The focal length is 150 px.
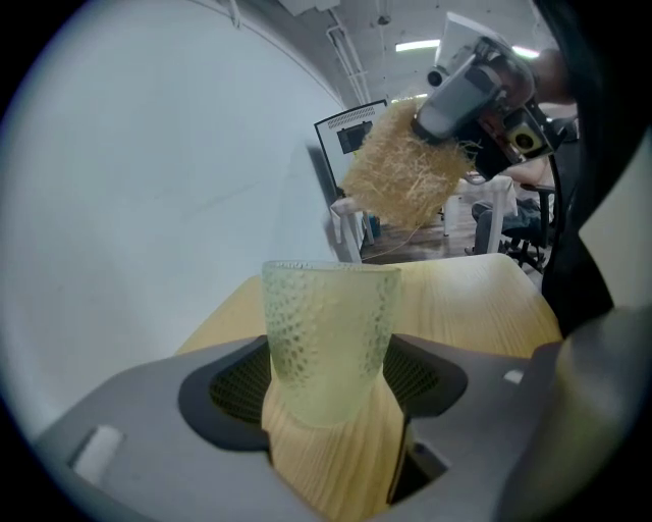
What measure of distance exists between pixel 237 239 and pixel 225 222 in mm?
60

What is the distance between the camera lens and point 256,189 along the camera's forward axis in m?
0.489

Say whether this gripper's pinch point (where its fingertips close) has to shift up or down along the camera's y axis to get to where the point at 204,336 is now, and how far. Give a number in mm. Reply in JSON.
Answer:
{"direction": "down", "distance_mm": 106}

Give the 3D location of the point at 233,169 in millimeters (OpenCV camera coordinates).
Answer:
(-287, -287, 405)

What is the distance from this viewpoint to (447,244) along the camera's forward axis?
4.808 ft

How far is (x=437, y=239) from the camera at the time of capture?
1597mm

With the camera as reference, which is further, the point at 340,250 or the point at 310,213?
the point at 340,250

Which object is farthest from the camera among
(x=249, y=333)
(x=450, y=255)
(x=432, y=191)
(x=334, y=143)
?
(x=450, y=255)

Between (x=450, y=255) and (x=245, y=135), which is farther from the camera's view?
(x=450, y=255)

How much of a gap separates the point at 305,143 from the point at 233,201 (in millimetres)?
698

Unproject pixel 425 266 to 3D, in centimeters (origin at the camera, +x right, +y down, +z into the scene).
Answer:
(16.8, 1.1, 23.1)

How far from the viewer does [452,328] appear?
0.132 metres

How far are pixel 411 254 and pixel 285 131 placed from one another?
156.9 centimetres

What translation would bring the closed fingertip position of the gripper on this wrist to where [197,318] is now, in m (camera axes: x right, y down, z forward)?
(-0.309, 0.085, 0.180)

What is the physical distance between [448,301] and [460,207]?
2.991 metres

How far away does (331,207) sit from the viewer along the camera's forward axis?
874mm

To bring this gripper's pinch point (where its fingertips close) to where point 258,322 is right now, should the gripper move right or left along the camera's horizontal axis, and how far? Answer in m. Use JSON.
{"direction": "left", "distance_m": 0.127}

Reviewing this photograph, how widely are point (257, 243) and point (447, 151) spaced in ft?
1.683

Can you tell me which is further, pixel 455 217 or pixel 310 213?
pixel 455 217

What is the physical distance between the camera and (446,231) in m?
1.613

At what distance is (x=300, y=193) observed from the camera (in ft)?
2.401

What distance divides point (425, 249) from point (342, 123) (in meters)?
1.468

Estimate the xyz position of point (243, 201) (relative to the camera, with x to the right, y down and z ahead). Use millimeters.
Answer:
(-258, -189, 444)

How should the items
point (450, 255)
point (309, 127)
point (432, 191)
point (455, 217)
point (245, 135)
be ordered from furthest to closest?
point (455, 217)
point (450, 255)
point (309, 127)
point (245, 135)
point (432, 191)

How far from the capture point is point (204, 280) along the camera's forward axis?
1.056 feet

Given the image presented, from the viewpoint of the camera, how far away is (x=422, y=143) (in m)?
0.073

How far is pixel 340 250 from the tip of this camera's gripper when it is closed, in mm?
1040
